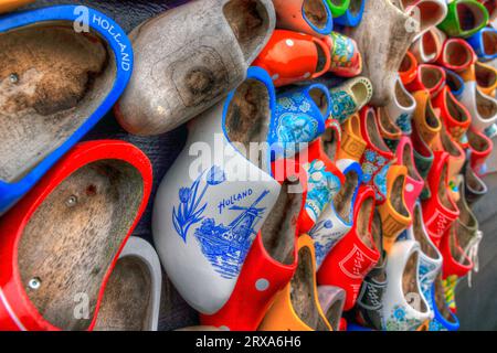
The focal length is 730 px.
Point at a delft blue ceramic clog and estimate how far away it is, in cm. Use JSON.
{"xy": [217, 195], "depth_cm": 73.9}
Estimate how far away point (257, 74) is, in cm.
79.5
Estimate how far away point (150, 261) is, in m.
0.728
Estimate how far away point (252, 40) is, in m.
0.759
